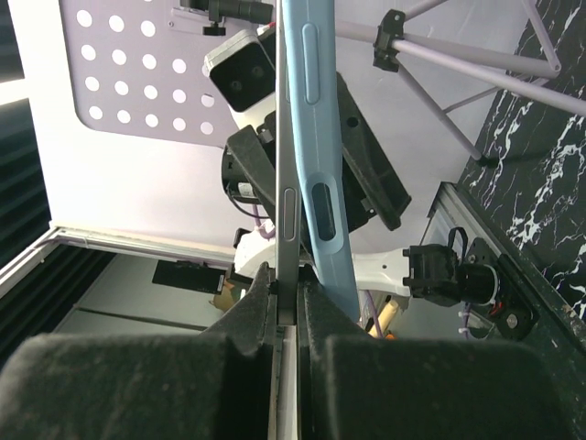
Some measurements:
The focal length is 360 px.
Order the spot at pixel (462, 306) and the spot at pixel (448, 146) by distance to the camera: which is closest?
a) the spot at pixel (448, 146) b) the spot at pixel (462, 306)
b)
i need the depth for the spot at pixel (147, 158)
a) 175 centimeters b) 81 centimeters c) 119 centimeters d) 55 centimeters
b)
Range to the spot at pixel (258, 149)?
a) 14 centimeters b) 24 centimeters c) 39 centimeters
b)
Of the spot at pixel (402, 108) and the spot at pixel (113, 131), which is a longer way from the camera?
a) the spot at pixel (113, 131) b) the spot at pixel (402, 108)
b)
